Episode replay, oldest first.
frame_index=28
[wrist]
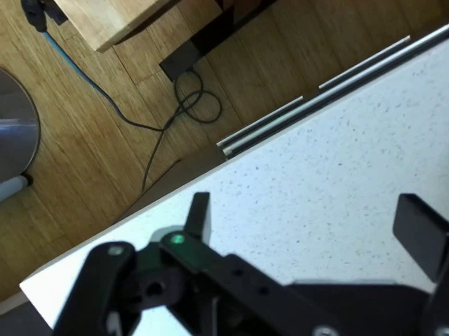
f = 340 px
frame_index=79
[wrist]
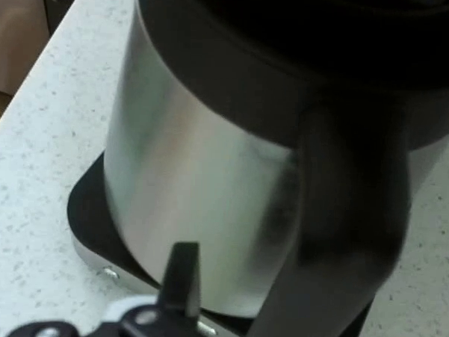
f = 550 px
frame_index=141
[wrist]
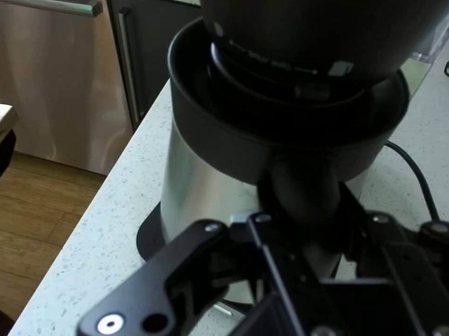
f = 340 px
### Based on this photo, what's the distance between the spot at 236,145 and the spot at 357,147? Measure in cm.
Taking depth into account, the spot at 236,145 and the spot at 357,147 are 5 cm apart.

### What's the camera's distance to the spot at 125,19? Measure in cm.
The range from the camera to the spot at 125,19 is 81 cm.

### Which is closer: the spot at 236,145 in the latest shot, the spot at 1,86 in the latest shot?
Comparing the spot at 236,145 in the latest shot with the spot at 1,86 in the latest shot, the nearer to the camera is the spot at 236,145 in the latest shot.

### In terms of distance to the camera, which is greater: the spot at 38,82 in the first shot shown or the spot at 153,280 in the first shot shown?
For the spot at 38,82 in the first shot shown versus the spot at 153,280 in the first shot shown, the deeper object is the spot at 38,82 in the first shot shown.

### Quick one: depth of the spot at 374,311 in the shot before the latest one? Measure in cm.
The estimated depth of the spot at 374,311 in the shot before the latest one from the camera is 33 cm.

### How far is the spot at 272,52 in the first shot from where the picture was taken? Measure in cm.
The camera is separated from the spot at 272,52 in the first shot by 123 cm.

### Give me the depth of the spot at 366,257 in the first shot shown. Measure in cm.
The depth at the spot at 366,257 in the first shot shown is 39 cm.

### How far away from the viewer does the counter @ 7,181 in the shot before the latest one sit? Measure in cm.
Seen from the camera, the counter @ 7,181 in the shot before the latest one lies at a depth of 34 cm.

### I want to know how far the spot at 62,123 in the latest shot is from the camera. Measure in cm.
Measured from the camera, the spot at 62,123 in the latest shot is 122 cm away.

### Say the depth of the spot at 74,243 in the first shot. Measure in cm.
The picture puts the spot at 74,243 in the first shot at a depth of 140 cm.

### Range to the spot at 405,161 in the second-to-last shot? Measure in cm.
The range from the camera to the spot at 405,161 in the second-to-last shot is 14 cm.

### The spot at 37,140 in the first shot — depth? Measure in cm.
The estimated depth of the spot at 37,140 in the first shot from the camera is 132 cm.

